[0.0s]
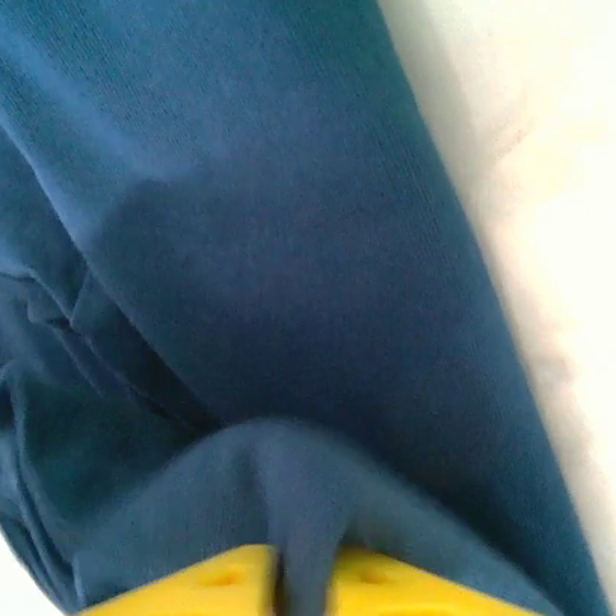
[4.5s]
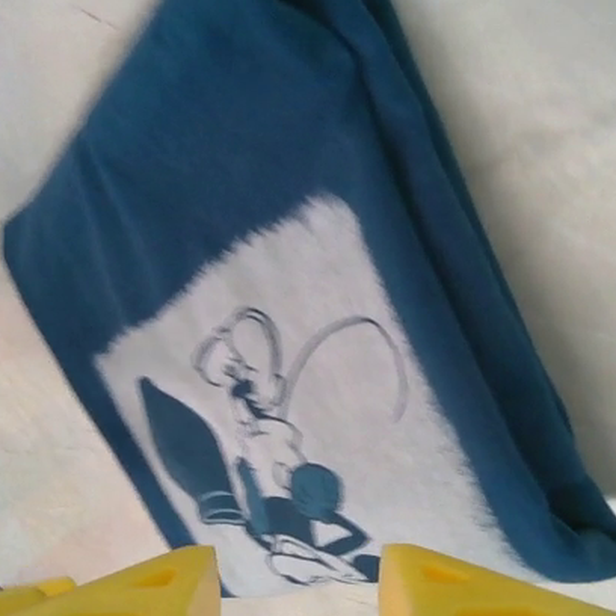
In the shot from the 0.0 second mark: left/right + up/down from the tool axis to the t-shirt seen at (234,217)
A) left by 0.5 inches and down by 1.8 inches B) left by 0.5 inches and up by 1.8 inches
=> B)
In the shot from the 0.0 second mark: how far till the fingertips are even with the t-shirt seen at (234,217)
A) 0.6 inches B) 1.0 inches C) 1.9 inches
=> C)
